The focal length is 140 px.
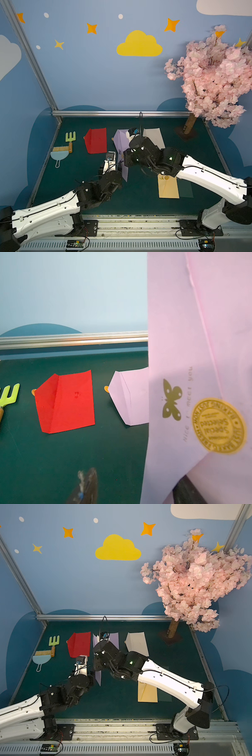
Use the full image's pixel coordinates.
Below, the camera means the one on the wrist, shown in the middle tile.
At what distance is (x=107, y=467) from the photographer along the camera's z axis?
0.935ft

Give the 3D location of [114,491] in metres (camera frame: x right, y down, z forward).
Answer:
(-0.021, 0.202, 0.254)

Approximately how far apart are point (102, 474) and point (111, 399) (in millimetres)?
186

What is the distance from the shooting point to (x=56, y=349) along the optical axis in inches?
22.42

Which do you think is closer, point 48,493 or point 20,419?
point 48,493

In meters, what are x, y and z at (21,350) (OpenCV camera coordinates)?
(-0.387, -0.093, 0.561)

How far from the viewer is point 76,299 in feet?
1.633

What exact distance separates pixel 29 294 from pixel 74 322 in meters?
0.141

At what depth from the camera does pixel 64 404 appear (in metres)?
0.407

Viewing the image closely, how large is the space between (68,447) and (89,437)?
4.7 centimetres

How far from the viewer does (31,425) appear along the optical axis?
0.364m

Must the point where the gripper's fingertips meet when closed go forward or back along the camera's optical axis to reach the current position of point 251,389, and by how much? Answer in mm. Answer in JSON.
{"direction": "back", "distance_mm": 41}

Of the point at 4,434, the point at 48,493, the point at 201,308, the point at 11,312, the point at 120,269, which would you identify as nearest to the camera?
the point at 201,308

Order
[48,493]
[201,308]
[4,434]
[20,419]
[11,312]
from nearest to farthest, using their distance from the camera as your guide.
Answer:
1. [201,308]
2. [48,493]
3. [4,434]
4. [20,419]
5. [11,312]

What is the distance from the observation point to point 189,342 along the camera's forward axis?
0.065 m

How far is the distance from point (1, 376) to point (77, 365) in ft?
0.814

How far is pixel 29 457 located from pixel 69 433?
8.9 cm

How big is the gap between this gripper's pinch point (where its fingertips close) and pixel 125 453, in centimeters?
23.5

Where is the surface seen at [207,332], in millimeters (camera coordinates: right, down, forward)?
(35, -18, 60)

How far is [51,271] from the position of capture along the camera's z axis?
1.475 feet

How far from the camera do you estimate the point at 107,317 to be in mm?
539

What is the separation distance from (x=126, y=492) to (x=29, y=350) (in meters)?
0.562

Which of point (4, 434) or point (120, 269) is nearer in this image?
point (4, 434)

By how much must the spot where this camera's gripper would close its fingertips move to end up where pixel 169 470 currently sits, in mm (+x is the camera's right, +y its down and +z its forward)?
(17, -12, -21)

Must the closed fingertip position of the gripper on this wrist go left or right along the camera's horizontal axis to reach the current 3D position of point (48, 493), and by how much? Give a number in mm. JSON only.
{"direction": "left", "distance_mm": 151}

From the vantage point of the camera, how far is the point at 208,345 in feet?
0.195

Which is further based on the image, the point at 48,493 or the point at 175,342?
the point at 48,493
